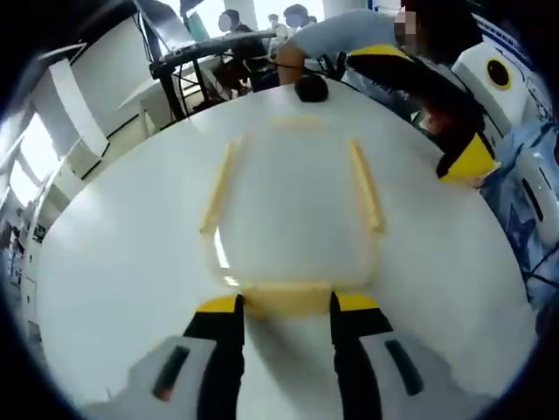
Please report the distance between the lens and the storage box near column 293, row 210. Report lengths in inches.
6.4
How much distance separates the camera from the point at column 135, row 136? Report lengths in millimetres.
2183
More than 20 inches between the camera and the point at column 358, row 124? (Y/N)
N
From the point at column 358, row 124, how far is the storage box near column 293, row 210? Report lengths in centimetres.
17.4
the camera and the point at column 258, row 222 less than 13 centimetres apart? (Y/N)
N
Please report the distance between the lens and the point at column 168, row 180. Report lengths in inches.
8.1
